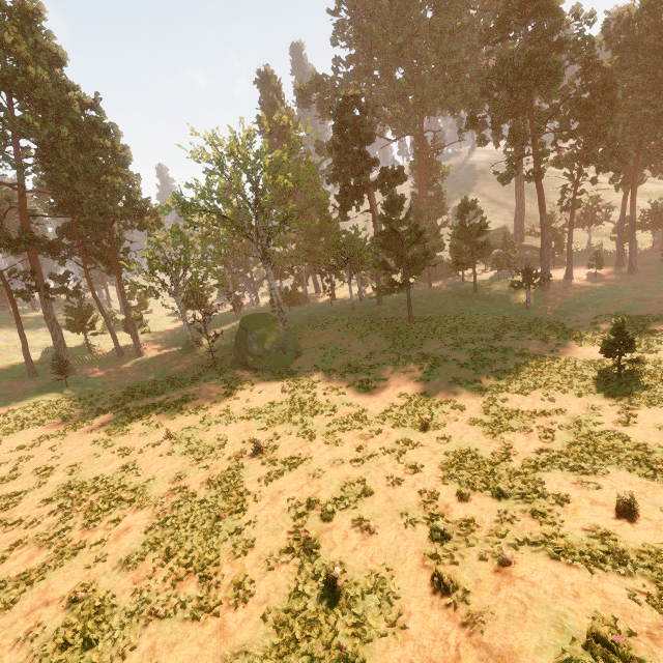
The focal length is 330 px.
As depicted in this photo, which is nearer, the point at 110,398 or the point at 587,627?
the point at 587,627

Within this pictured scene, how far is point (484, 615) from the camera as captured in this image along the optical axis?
7.75 m

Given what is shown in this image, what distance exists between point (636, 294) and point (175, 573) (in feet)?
151

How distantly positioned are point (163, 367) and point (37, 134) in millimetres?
27716

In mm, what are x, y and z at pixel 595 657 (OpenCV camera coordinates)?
(4949, 6116, 6223)

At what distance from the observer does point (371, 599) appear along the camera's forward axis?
9.14 metres

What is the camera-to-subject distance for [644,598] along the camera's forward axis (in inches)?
287

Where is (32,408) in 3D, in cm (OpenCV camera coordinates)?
(-2555, 660, 2834)

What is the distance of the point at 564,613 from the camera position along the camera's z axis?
7105 mm

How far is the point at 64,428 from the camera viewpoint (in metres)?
24.4

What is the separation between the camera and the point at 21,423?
25781 mm

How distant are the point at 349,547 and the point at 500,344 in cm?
2315

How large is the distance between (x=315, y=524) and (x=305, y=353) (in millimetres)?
22958

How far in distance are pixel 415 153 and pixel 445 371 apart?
47587 mm

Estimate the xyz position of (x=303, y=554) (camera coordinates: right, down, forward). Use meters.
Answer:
(-0.94, 7.33, 10.89)

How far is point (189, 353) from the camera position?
132 feet

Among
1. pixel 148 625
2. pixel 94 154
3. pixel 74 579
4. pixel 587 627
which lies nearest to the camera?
pixel 587 627

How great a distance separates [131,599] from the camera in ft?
33.3

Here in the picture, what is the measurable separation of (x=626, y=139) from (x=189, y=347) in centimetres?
5594

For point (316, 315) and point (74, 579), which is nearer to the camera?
point (74, 579)

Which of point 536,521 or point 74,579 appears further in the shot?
point 74,579

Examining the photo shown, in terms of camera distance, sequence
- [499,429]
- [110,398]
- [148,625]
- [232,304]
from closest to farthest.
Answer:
[148,625] < [499,429] < [110,398] < [232,304]

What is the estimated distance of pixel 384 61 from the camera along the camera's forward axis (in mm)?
52062
